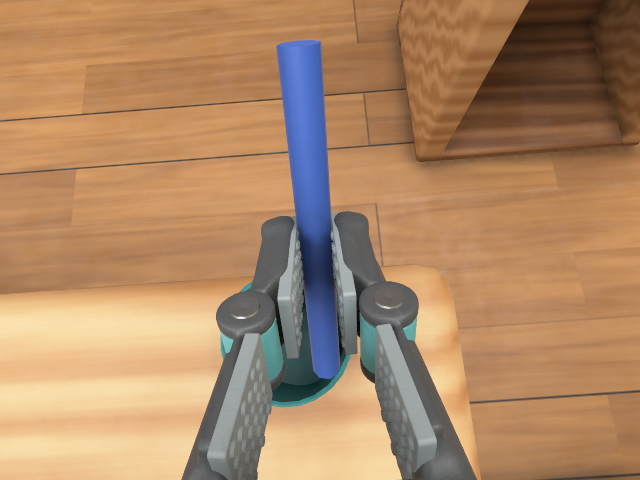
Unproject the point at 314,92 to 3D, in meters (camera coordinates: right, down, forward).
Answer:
(-0.001, -0.040, 0.108)

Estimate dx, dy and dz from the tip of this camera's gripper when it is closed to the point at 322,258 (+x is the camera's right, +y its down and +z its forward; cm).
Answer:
(0.2, -0.3, 0.2)

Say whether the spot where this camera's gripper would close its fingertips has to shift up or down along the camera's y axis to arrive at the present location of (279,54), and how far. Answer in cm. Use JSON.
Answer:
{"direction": "up", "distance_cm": 5.8}

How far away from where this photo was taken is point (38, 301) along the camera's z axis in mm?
328

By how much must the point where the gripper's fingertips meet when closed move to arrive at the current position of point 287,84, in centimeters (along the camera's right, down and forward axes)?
(-0.8, -5.0, -2.9)

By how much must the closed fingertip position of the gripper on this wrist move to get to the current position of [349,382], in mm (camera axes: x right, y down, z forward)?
(23, 97, 162)

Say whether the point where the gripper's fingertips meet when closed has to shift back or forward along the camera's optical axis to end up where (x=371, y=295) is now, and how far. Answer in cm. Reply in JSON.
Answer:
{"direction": "back", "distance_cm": 3.4}

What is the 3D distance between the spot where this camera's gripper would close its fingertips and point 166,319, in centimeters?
22.1

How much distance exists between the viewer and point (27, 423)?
0.298m

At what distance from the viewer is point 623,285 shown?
0.761 meters

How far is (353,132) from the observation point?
86.1 centimetres

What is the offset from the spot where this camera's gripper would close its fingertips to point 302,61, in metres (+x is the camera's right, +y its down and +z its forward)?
(-0.004, -0.055, -0.033)

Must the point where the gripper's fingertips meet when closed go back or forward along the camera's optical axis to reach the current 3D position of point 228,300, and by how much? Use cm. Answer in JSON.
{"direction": "back", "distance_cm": 3.2}

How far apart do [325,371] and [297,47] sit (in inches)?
4.93

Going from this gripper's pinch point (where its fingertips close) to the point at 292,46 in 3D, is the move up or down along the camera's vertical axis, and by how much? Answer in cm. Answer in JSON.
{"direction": "up", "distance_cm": 5.8}

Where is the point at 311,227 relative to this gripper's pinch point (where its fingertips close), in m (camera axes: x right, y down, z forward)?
(-0.002, -0.013, -0.005)

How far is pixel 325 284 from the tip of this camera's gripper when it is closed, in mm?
11

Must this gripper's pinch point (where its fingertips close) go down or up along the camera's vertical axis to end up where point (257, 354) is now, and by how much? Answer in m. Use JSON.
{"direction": "down", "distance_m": 0.018}
